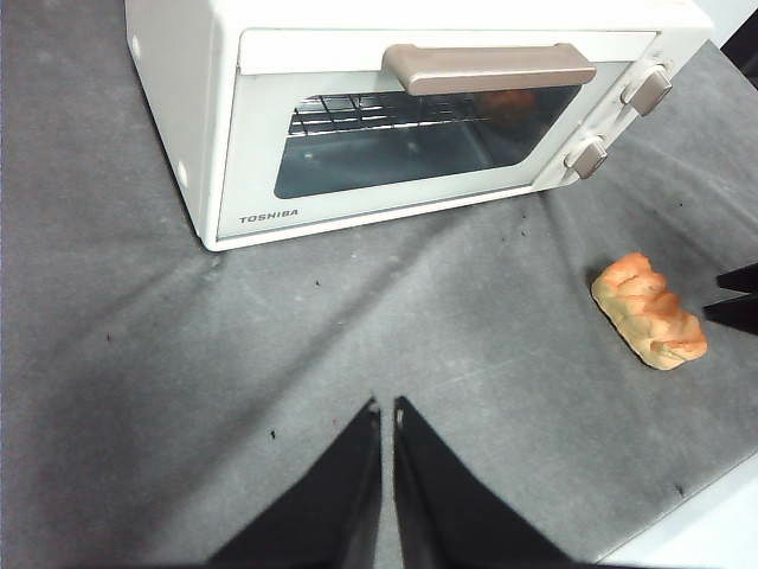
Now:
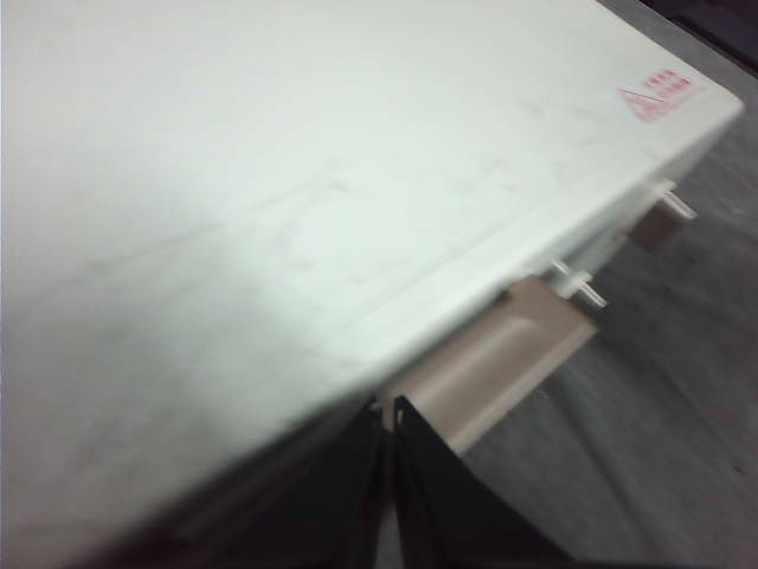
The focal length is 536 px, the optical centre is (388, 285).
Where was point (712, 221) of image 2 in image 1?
[706, 187]
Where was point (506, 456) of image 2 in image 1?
[512, 253]
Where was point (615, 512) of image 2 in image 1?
[574, 306]
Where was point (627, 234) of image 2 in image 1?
[631, 99]
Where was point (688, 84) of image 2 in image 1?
[686, 5]
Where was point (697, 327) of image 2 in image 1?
[669, 240]
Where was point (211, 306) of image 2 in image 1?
out of view
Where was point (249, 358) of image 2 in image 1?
out of view
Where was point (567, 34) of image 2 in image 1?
out of view
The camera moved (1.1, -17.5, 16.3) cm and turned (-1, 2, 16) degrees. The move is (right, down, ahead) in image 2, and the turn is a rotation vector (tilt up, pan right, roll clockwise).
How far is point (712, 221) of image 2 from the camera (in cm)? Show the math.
Match in image 1: (706, 187)
Lens distortion: small
Without the rotation = (706, 187) rotated by (1, -2, -16) degrees = (643, 99)
Parallax in y = 99 - 221 = -122 px
Pixels from centre = 99 - 285 = -186 px
Depth = (focal length * move down - pixels from centre * move ahead) / parallax = (536 * (-17.5) - (-186) * 16.3) / (-122) = (-9380 - (-3031.8)) / (-122) = -6348.2 / (-122) = 52.0 cm
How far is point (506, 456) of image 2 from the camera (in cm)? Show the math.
Match in image 1: (512, 253)
Lens distortion: small
Without the rotation = (512, 253) rotated by (1, -2, -16) degrees = (478, 214)
Parallax in y = 214 - 456 = -242 px
Pixels from centre = 214 - 285 = -71 px
Depth = (focal length * move down - pixels from centre * move ahead) / parallax = (536 * (-17.5) - (-71) * 16.3) / (-242) = (-9380 - (-1157.3)) / (-242) = -8222.7 / (-242) = 34.0 cm
